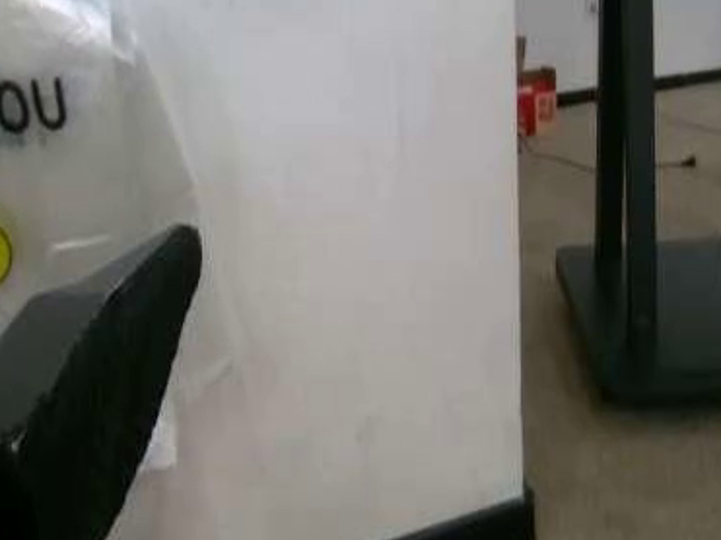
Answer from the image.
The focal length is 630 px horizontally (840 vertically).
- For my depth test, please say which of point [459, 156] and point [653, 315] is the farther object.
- point [653, 315]
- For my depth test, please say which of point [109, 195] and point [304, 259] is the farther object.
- point [304, 259]
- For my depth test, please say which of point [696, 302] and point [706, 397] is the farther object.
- point [696, 302]
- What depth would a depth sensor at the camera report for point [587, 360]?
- 99.1 cm
